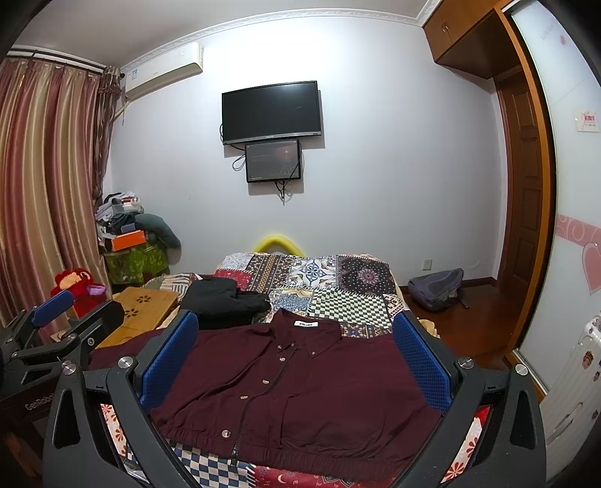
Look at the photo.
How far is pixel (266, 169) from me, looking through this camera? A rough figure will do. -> 1.56 metres
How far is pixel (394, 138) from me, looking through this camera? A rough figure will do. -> 1.47 metres
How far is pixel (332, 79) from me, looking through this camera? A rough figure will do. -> 1.38 metres
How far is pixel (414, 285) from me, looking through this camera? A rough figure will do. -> 1.55 metres
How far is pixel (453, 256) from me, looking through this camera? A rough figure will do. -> 1.68 metres
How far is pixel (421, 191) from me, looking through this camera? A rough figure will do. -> 1.56 metres
